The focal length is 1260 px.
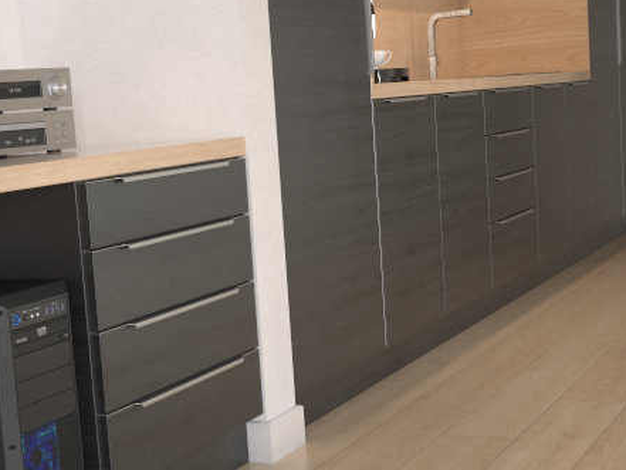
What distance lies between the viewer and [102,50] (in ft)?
9.66

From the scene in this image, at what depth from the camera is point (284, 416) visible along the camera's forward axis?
2.94 meters

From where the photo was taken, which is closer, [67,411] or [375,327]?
[67,411]

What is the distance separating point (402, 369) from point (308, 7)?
119 cm

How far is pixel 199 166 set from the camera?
2.60 metres

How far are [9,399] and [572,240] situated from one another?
12.4 ft

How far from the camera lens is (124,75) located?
2.93 meters

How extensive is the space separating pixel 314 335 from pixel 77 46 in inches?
35.8

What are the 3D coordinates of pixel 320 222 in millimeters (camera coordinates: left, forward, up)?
(-17, 3166, 32)

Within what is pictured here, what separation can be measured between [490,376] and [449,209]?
0.66m

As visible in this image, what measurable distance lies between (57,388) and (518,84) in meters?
2.96

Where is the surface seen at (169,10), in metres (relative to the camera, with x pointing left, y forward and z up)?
(0.33, 2.85, 0.51)

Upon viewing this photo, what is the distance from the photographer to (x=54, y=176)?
2.18 meters

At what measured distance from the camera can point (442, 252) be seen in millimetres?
3995

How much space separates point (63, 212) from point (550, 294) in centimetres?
300

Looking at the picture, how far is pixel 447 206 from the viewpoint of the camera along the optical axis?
4043 mm

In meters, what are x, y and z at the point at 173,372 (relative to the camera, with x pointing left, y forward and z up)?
(0.28, 2.53, -0.28)

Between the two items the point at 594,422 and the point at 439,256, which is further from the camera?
the point at 439,256

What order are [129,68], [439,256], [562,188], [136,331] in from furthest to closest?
[562,188] > [439,256] > [129,68] > [136,331]

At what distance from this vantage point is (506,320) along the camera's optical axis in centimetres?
447

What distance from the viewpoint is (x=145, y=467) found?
242cm

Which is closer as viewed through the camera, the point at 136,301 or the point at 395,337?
the point at 136,301

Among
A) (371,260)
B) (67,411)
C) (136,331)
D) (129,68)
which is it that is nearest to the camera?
(67,411)
